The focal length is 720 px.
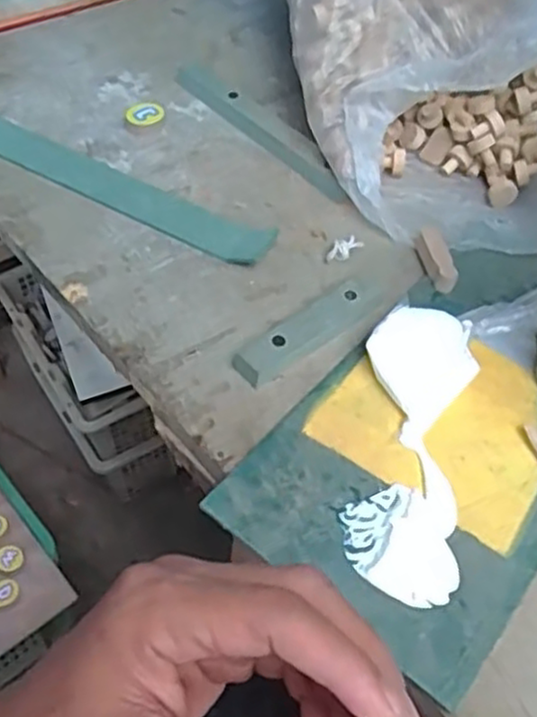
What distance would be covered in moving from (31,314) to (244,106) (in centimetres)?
67.0

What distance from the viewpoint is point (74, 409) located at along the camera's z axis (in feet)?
3.240

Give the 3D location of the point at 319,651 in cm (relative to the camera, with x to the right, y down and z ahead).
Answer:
(1.4, 7.9, 19.7)

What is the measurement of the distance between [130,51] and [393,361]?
1.328 feet

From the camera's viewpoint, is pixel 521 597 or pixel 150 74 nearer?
pixel 521 597

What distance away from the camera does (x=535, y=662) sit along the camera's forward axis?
0.334 m

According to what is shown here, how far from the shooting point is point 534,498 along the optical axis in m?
0.383

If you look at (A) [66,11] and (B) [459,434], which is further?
(A) [66,11]

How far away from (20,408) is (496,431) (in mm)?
1045

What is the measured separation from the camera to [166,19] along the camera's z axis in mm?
671

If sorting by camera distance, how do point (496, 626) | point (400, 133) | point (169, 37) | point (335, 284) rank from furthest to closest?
point (169, 37) > point (400, 133) > point (335, 284) > point (496, 626)

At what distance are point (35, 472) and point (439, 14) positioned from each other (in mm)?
1011

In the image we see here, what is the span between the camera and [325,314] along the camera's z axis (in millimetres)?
443

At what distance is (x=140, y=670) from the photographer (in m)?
0.205

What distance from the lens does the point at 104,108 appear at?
0.567 meters

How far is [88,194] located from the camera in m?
0.507

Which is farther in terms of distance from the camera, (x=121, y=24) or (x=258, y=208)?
(x=121, y=24)

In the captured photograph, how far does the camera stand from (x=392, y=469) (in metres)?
0.388

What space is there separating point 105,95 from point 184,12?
16.1cm

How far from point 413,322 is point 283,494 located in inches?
5.06

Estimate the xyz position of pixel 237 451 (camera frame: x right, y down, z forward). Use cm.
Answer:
(-1.7, 5.0, 38.8)

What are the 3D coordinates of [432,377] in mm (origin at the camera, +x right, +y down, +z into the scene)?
(92, 11, 412)

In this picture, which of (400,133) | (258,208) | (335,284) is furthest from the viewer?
(400,133)
